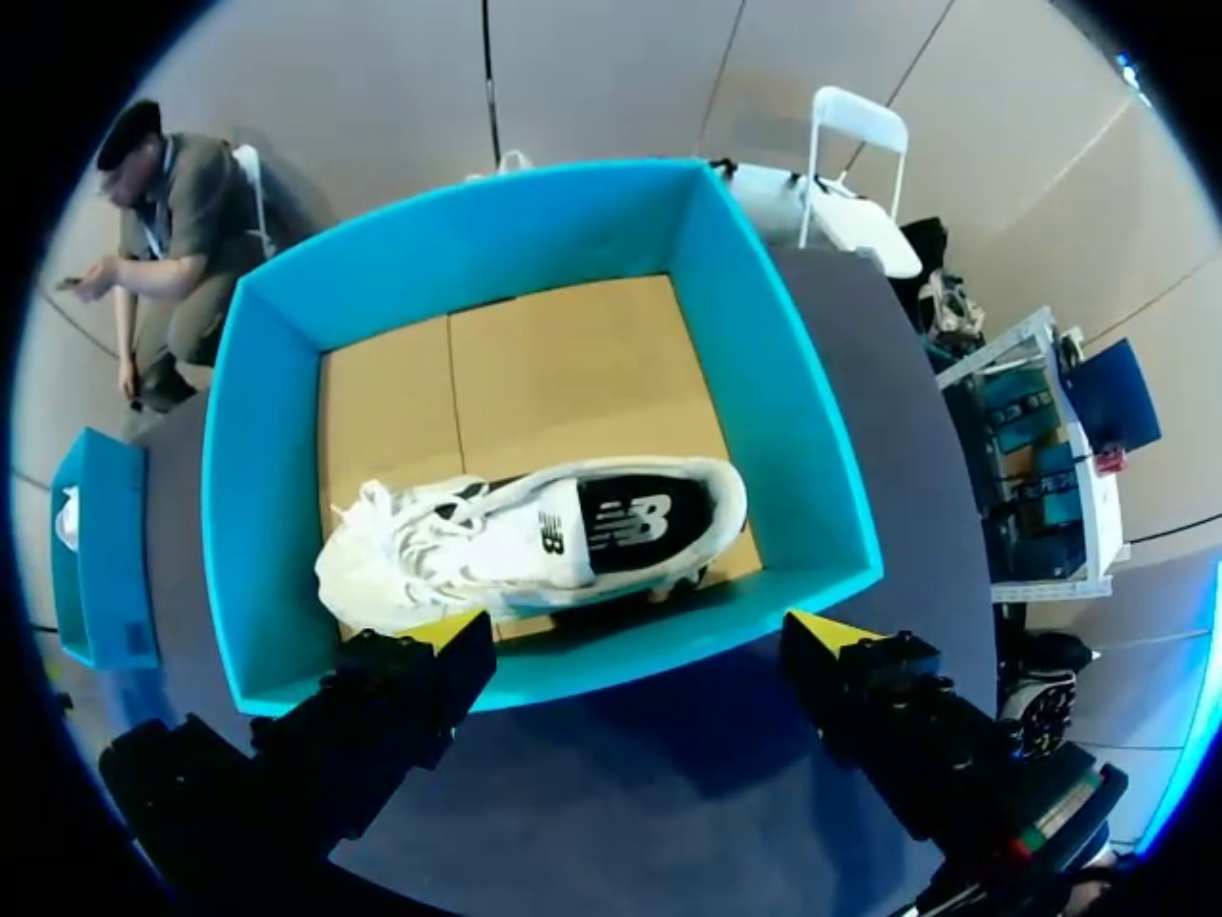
Query: Which of the shoebox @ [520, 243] or the dark insole would a wiper moving upward from the image's bottom border reach sooner?
Result: the dark insole
Query: If a banner gradually covered the image from the bottom up, which of the shoe or the shoebox would be hidden first?
Result: the shoe
